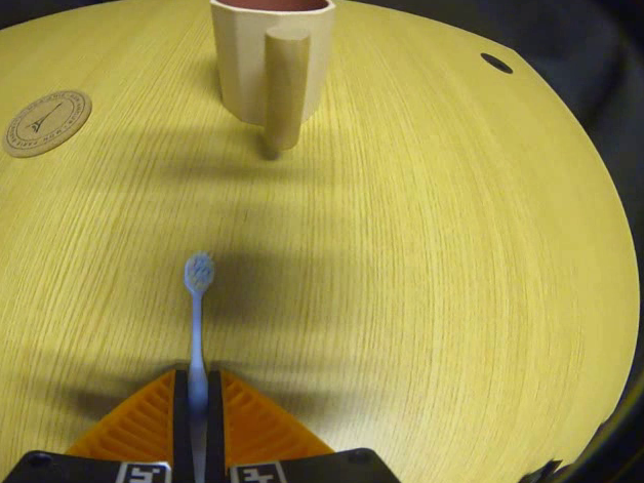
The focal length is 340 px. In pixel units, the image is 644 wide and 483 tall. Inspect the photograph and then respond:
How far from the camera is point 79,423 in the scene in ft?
0.371

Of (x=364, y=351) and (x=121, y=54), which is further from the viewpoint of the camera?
(x=121, y=54)

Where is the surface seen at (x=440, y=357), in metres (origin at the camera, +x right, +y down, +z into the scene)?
(0.075, 0.073, 0.175)

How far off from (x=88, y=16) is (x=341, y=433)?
63.5 centimetres

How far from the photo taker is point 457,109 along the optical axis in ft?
0.929

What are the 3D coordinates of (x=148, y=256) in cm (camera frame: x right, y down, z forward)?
(-9.5, 1.0, 16.3)

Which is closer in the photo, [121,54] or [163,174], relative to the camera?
[163,174]

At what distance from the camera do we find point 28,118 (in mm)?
191

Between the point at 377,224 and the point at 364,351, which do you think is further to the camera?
the point at 377,224

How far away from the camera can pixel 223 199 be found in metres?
0.189

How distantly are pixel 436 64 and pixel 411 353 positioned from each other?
0.344m

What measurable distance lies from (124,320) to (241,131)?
0.163 m

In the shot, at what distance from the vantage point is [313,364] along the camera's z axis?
158 millimetres

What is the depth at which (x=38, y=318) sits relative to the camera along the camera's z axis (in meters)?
0.130

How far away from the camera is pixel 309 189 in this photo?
20.4 centimetres

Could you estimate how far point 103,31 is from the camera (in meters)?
0.276

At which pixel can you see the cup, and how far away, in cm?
(270, 56), 14.0 cm

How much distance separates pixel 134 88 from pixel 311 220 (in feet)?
0.675
